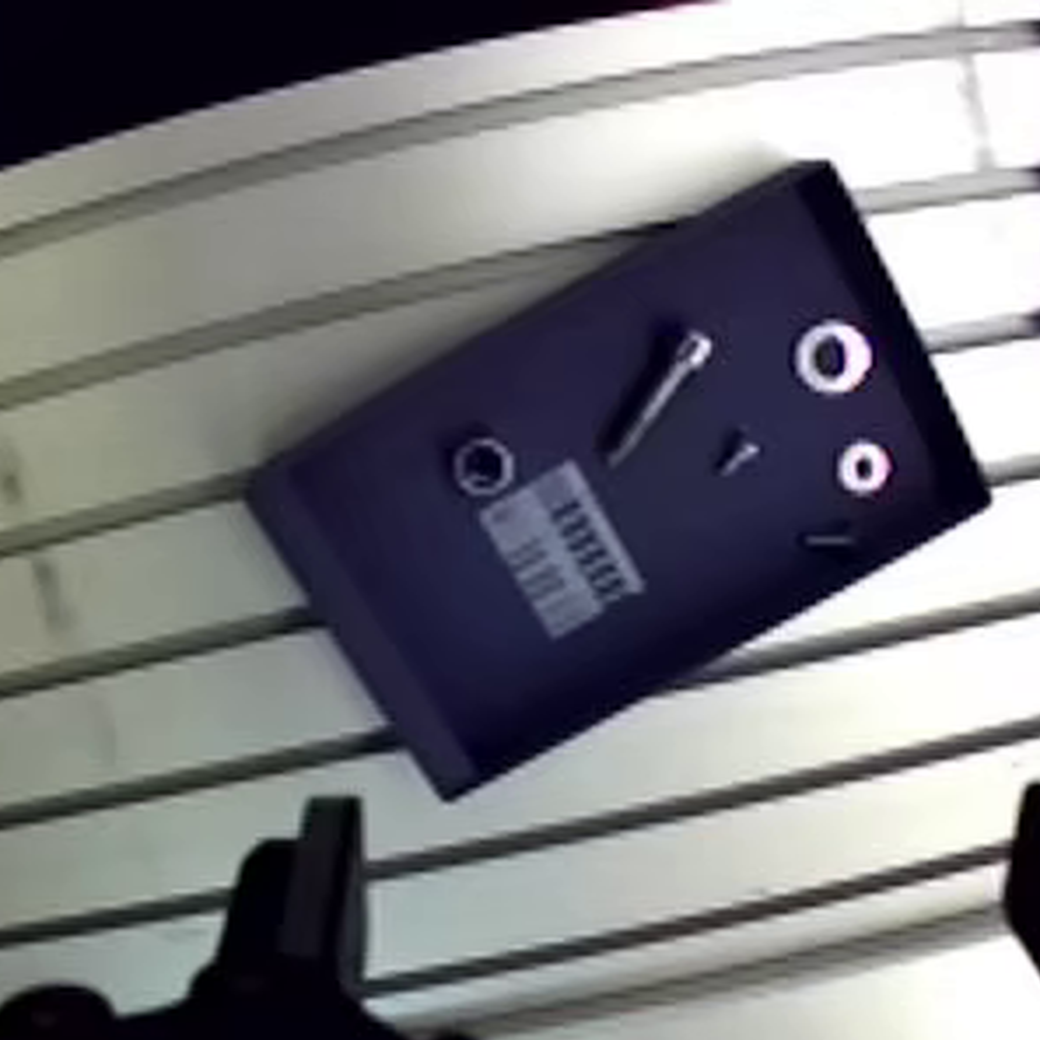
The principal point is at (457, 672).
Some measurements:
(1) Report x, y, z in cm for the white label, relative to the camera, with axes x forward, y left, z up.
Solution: [44.1, -3.1, 4.4]
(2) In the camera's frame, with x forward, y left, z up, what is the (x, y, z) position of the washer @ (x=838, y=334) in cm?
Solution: [41.3, -12.3, 10.9]
